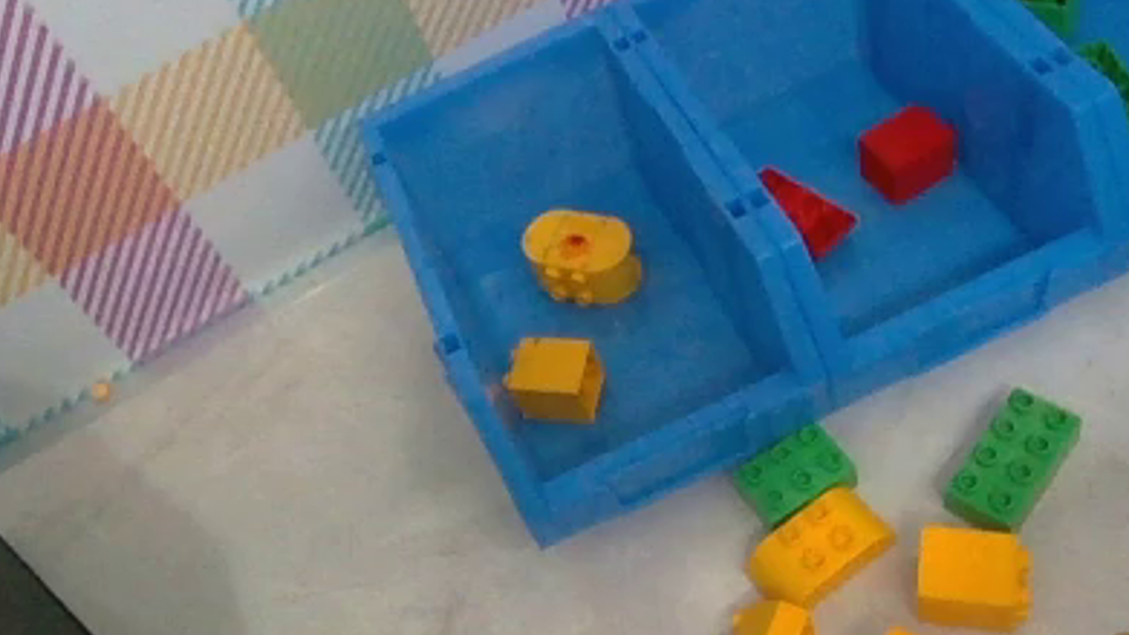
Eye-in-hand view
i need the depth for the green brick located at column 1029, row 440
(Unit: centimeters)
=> About 50.2 centimeters.
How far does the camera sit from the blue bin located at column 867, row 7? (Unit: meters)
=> About 0.649 meters.
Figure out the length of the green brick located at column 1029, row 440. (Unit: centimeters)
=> About 6.6 centimeters.
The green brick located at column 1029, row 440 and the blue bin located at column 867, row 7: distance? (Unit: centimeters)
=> About 27.2 centimeters.
